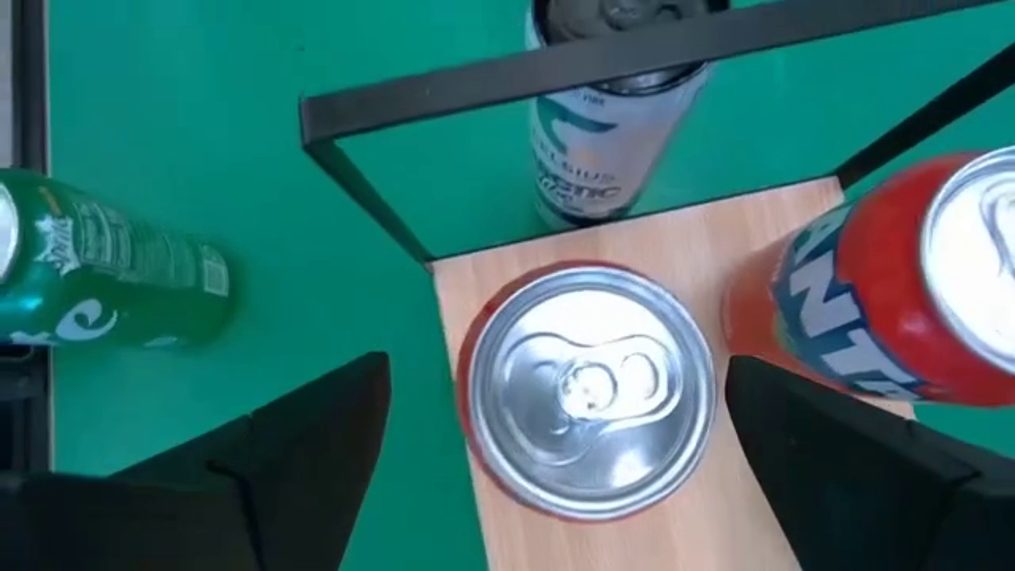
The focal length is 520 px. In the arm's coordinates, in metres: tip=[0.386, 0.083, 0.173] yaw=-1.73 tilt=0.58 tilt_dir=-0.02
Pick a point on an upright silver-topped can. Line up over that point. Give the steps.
Upright silver-topped can: pixel (586, 389)
Where the gripper would land: (564, 376)
Offset right in the picture ≈ 0.006 m
Offset up in the picture ≈ -0.003 m
Picture right, in the arm's axes = (cos(yaw), sin(yaw)) = (cos(-1.73), sin(-1.73)) = (-0.159, -0.987)
Picture up, in the arm's axes = (-sin(yaw), cos(yaw)) = (0.987, -0.159)
Move = offset right × picture right + offset up × picture up = 0.006 × (-0.159, -0.987) + (-0.003) × (0.987, -0.159) = (-0.004, -0.005) m
Target = tip + move = (0.386, 0.083) + (-0.004, -0.005) = (0.382, 0.078) m
Distance to move = √((-0.004)² + (-0.005)²) = 0.006 m
Lined up before the move (within 0.02 m)? 0.006 < 0.02, so yes
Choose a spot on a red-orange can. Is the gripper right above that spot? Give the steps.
Red-orange can: pixel (904, 302)
Where the gripper would land: (564, 376)
Offset right in the picture ≈ 0.079 m
Offset up in the picture ≈ 0.017 m
Picture right, in the arm's axes = (cos(yaw), sin(yaw)) = (cos(-1.73), sin(-1.73)) = (-0.159, -0.987)
Picture up, in the arm's axes = (-sin(yaw), cos(yaw)) = (0.987, -0.159)
Move = offset right × picture right + offset up × picture up = 0.079 × (-0.159, -0.987) + 0.017 × (0.987, -0.159) = (0.004, -0.081) m
Target = tip + move = (0.386, 0.083) + (0.004, -0.081) = (0.390, 0.002) m
Distance to move = √(0.004² + (-0.081)²) = 0.081 m
Lined up (within 0.02 m)? 0.081 ≥ 0.02, so no
